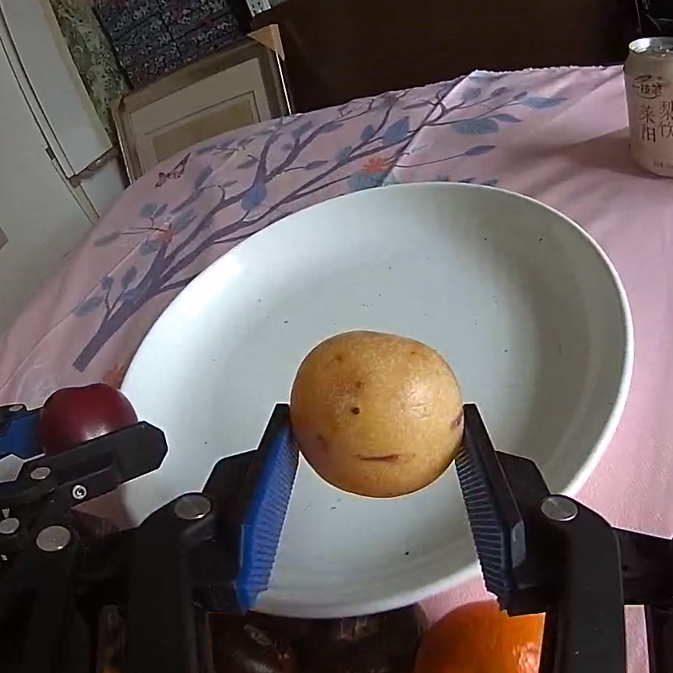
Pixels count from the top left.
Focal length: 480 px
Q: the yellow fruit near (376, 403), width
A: 3.9 cm
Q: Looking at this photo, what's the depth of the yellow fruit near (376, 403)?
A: 9.8 cm
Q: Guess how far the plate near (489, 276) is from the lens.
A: 25.9 cm
